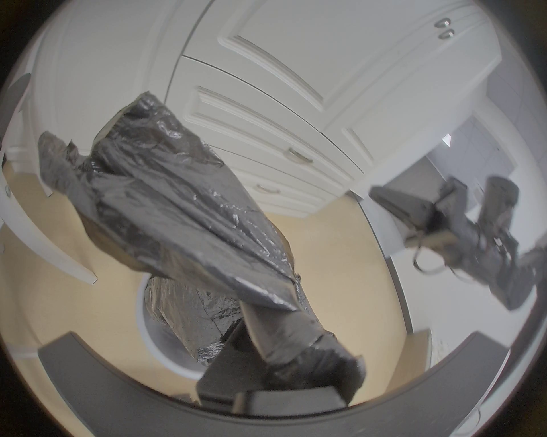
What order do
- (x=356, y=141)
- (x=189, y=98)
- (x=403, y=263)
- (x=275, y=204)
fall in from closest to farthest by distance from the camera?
(x=189, y=98) → (x=356, y=141) → (x=275, y=204) → (x=403, y=263)

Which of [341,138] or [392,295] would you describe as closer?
[341,138]

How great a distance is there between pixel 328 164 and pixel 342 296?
76.4 centimetres

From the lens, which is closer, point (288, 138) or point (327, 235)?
point (288, 138)

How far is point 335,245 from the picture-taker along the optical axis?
1.025m

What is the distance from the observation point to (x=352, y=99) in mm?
300

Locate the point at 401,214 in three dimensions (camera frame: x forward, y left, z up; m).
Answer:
(0.123, -0.133, 0.004)

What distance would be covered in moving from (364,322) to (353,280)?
1.056 ft

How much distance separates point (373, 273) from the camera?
1231 millimetres

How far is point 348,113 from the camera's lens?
340mm

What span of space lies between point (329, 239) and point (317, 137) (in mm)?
764

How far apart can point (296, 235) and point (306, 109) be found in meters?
0.608

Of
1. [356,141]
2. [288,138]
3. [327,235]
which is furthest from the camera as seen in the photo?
[327,235]

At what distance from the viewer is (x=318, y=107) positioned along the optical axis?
1.036 feet

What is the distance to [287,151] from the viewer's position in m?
0.427

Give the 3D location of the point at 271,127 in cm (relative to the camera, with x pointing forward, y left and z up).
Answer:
(34.8, 0.3, 23.8)

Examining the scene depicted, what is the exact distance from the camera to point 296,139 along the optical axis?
0.395 metres

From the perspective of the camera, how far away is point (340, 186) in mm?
664

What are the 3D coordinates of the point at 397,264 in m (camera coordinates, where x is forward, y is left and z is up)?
(1.571, -1.663, -0.618)

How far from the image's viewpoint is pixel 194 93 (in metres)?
0.226

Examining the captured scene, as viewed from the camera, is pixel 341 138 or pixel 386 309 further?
pixel 386 309

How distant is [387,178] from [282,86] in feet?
6.939

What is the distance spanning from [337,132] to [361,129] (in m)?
0.094
